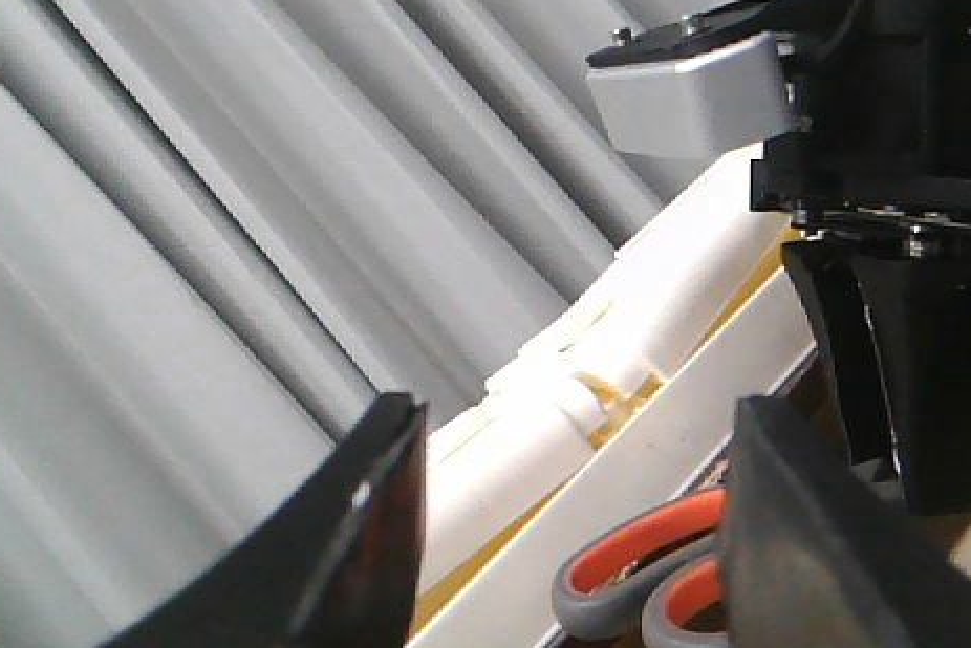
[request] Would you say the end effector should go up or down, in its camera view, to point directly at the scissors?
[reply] down
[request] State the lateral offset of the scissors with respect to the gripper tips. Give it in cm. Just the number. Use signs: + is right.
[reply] +1.8
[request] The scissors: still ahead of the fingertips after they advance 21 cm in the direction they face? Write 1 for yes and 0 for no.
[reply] 0
